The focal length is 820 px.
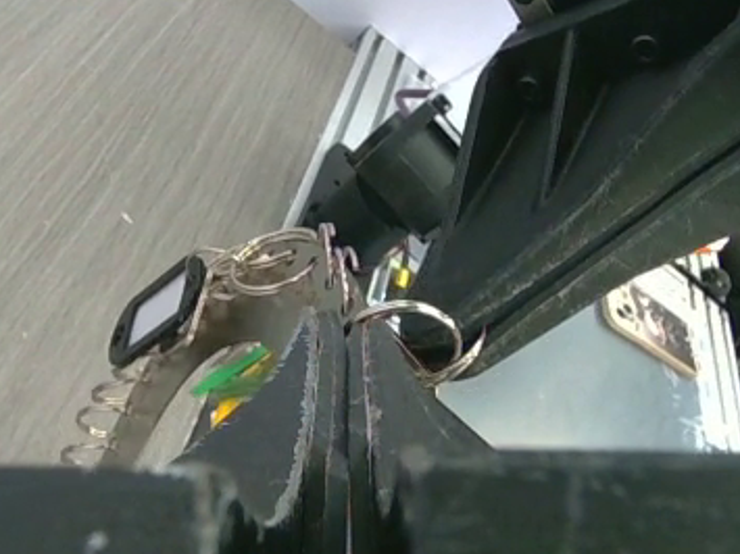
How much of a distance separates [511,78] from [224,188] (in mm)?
413

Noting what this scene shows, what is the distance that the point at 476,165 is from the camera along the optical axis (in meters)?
0.182

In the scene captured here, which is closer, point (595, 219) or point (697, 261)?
point (595, 219)

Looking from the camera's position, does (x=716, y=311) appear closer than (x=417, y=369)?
No

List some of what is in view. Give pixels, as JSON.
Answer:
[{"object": "keyring", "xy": [257, 269]}, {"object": "black tag", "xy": [157, 313]}]

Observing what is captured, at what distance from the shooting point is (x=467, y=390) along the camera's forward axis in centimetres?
64.0

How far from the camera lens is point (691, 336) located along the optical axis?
928 mm

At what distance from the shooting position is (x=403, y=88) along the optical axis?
0.814 m

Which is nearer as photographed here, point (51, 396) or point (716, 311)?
point (51, 396)

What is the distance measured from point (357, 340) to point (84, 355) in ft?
1.165

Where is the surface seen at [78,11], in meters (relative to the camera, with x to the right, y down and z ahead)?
(-0.210, -0.191, 0.574)

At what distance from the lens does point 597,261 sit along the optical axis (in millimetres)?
153

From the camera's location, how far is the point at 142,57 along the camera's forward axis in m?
0.594

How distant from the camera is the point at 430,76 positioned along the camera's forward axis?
860 millimetres

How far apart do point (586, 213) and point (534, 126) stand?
0.044 metres

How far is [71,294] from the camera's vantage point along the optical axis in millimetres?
460

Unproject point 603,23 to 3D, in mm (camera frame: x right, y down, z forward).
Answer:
(51, -55, 174)
